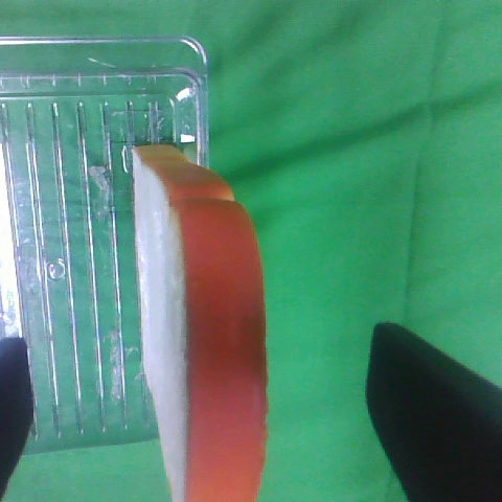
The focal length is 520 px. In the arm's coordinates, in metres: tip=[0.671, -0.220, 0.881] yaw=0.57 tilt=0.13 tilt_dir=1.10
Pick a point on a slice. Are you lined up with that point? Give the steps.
Slice: pixel (200, 269)
Where the gripper would land: (193, 368)
Error right in the image ≈ 0.002 m
Error up in the image ≈ 0.024 m
Image right, in the arm's axes = (cos(yaw), sin(yaw)) = (cos(0.57), sin(0.57)) = (0.842, 0.540)
Image up, in the arm's axes = (-sin(yaw), cos(yaw)) = (-0.540, 0.842)
Move = error right * image right + error up * image up = 0.002 * (0.842, 0.540) + 0.024 * (-0.540, 0.842) = (-0.011, 0.021) m
Goal = tip + move = (0.671, -0.220) + (-0.011, 0.021) = (0.660, -0.199) m
Distance to move = sqrt((-0.011)^2 + 0.021^2) = 0.024 m
Lined up (within 0.02 m)? 0.024 >= 0.02, so no
